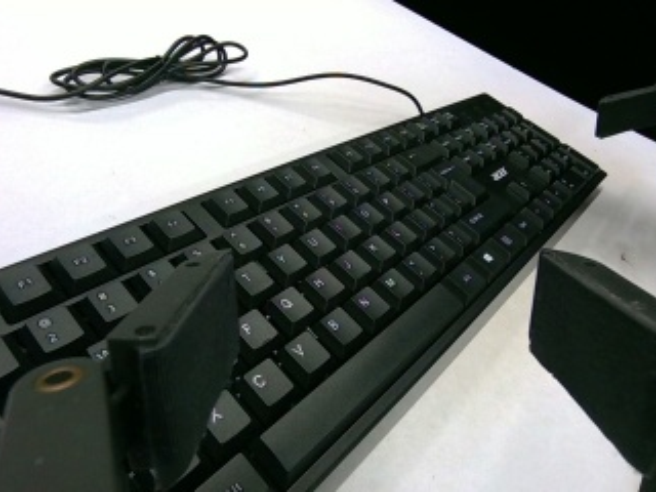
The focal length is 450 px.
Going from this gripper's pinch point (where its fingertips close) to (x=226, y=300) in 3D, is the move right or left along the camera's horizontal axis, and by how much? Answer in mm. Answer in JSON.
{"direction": "left", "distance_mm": 36}

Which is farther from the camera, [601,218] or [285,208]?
[601,218]

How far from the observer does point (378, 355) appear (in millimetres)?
173

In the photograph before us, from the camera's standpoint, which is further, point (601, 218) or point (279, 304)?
point (601, 218)

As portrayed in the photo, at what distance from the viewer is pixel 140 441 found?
0.212 feet

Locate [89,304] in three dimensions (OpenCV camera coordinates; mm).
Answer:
(-82, 20, 155)

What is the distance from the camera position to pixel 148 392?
0.206 feet

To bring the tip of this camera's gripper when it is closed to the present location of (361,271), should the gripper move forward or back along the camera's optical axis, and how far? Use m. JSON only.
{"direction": "forward", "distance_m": 0.086}

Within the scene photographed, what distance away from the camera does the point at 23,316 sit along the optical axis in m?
0.149

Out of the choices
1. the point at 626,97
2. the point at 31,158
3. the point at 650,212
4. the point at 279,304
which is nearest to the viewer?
the point at 279,304

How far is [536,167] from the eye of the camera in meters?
0.320

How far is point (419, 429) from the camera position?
17.5cm

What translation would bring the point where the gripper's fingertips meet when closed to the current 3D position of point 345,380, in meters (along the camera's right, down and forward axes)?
(-0.009, 0.042, 0.050)

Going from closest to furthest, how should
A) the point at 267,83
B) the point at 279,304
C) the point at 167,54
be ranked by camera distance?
the point at 279,304 < the point at 167,54 < the point at 267,83

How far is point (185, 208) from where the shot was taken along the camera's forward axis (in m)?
0.201

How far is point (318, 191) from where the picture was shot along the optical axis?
0.753ft

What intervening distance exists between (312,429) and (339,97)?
0.281m

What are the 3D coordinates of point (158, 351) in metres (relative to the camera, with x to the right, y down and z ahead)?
(-0.023, 0.015, 0.062)

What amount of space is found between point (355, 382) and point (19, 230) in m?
0.157

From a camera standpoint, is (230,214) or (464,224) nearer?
(230,214)

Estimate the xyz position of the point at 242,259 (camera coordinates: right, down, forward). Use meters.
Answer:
(-0.035, 0.005, 0.187)

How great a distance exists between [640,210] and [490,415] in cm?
28.0

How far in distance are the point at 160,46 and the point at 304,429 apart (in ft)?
1.045

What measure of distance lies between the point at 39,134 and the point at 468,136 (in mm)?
267

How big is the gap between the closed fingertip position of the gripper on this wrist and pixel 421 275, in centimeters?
9.8

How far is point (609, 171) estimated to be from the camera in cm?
39.9

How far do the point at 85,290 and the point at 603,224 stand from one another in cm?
34.1
